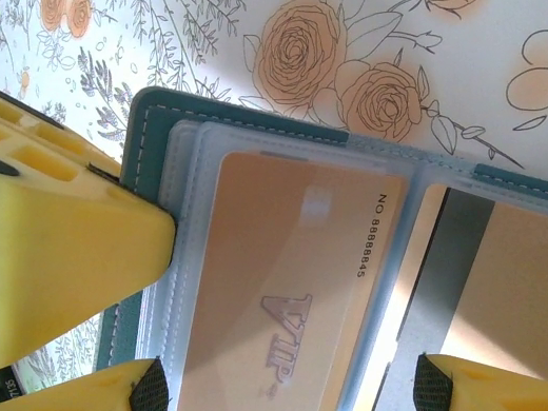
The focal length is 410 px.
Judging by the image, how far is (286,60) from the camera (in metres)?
0.15

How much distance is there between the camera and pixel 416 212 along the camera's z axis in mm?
115

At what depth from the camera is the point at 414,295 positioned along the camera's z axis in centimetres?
11.8

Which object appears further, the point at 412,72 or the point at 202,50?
the point at 202,50

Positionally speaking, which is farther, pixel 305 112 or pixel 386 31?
pixel 305 112

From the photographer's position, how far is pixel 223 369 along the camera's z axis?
10.6 cm

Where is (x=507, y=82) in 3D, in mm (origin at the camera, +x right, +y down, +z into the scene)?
(62, -33, 108)

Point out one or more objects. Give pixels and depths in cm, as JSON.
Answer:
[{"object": "tan credit card marked VIP", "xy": [284, 313], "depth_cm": 11.0}, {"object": "card holder", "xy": [151, 124], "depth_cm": 8.7}]

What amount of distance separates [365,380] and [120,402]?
8.6 cm

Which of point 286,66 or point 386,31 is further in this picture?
point 286,66

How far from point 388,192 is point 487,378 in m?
0.05

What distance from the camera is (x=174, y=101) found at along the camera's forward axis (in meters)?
0.09

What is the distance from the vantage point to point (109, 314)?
3.86 inches

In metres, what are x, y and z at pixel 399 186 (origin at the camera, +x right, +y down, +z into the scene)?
(0.035, -0.005, 0.114)

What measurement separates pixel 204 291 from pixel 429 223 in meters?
0.06

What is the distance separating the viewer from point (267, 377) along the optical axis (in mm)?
115

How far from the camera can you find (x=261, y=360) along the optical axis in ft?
0.37

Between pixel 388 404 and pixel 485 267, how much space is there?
55 mm
